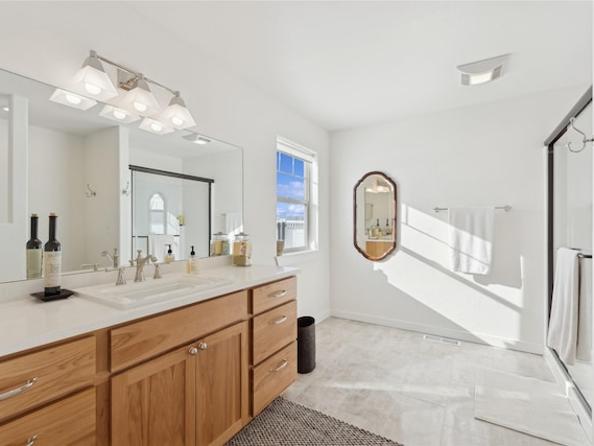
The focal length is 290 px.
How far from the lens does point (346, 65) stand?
2263mm

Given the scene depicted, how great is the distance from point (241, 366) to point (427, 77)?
8.39 ft

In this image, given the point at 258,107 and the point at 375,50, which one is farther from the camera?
the point at 258,107

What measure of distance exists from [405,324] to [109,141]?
328cm

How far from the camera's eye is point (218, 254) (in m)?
2.23

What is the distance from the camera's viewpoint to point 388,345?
294cm

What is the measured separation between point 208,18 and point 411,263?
295 centimetres

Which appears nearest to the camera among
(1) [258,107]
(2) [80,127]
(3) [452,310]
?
(2) [80,127]

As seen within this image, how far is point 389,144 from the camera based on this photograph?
349 cm

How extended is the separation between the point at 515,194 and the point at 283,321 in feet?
8.36

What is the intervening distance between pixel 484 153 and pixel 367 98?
51.4 inches

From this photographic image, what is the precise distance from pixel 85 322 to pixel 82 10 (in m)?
1.49

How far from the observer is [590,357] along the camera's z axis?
5.68 feet

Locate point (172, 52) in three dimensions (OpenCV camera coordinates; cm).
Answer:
(-80, -109, 186)

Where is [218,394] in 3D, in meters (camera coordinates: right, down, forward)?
(-0.39, 0.84, 1.44)

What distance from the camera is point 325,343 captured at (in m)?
2.98

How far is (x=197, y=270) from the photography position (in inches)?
73.3

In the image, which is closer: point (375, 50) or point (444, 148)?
point (375, 50)

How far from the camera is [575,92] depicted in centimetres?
267

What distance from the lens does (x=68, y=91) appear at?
138 cm

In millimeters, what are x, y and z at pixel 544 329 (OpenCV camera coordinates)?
(2230, 962, 2728)

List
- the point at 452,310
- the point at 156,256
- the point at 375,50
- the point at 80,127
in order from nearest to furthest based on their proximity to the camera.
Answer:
1. the point at 80,127
2. the point at 156,256
3. the point at 375,50
4. the point at 452,310

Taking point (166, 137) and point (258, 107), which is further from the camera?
point (258, 107)
